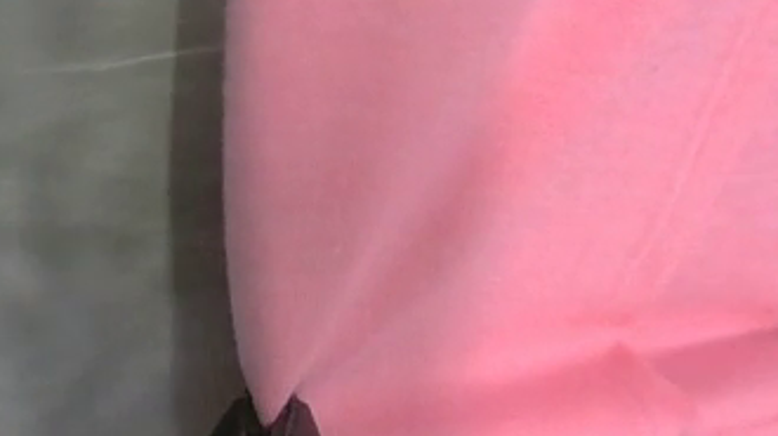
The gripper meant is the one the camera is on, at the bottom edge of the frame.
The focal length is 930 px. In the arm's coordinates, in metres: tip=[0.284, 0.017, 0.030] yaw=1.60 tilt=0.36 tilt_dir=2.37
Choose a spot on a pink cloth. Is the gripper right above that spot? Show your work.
Pink cloth: pixel (630, 137)
Going straight down, the gripper lands at: (252, 370)
Gap right in the picture ≈ 0.069 m
Gap up in the picture ≈ 0.032 m
Picture right, in the arm's axes = (cos(yaw), sin(yaw)) = (cos(1.60), sin(1.60)) = (-0.029, 1.000)
Picture up, in the arm's axes = (-sin(yaw), cos(yaw)) = (-1.000, -0.029)
Move = gap right × picture right + gap up × picture up = 0.069 × (-0.029, 1.000) + 0.032 × (-1.000, -0.029) = (-0.034, 0.068) m
Target = tip + move = (0.284, 0.017) + (-0.034, 0.068) = (0.250, 0.085) m
Distance to move = √((-0.034)² + 0.068²) = 0.076 m
Lined up (within 0.02 m)? 0.076 ≥ 0.02, so no
